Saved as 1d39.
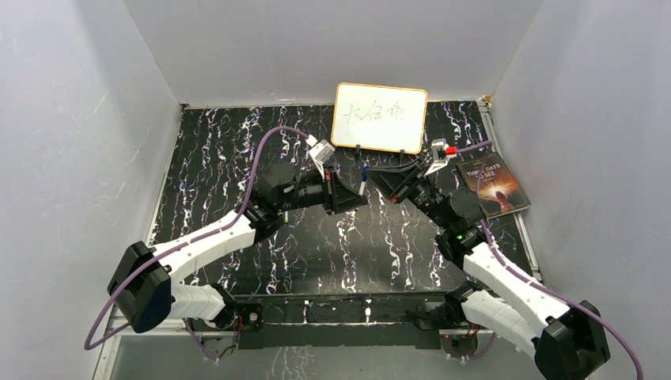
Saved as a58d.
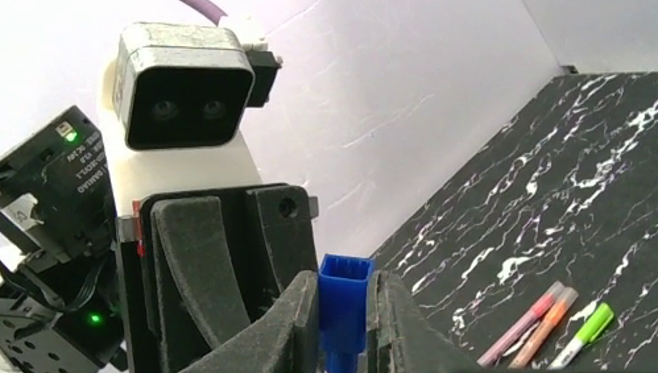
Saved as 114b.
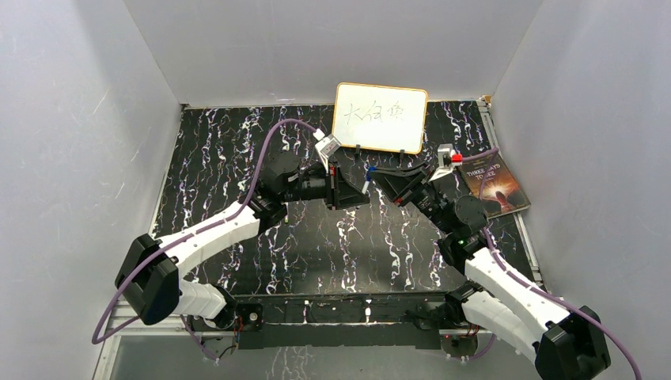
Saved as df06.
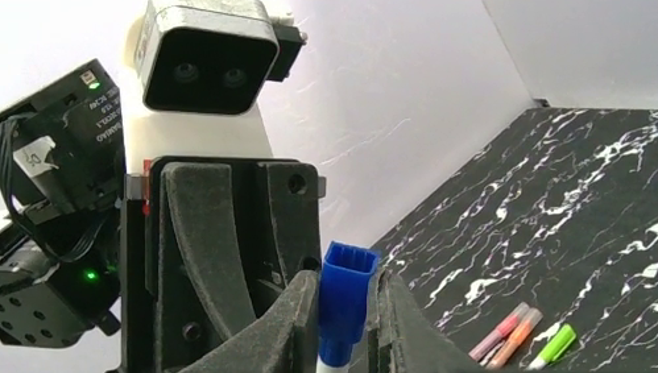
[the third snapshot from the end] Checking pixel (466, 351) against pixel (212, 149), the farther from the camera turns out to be pixel (466, 351).
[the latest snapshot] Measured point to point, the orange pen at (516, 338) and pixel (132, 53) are 433 mm apart.
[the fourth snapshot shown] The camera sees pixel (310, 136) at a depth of 848 mm.
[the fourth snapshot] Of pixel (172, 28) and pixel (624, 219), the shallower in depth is pixel (172, 28).
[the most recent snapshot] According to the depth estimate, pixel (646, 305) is 471 mm from the camera.
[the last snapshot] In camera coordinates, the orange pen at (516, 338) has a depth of 518 mm.
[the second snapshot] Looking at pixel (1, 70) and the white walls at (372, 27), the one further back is the white walls at (372, 27).
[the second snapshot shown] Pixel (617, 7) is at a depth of 751 mm.
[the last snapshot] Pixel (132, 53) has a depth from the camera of 218 mm.
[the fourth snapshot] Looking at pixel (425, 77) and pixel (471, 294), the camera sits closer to pixel (471, 294).
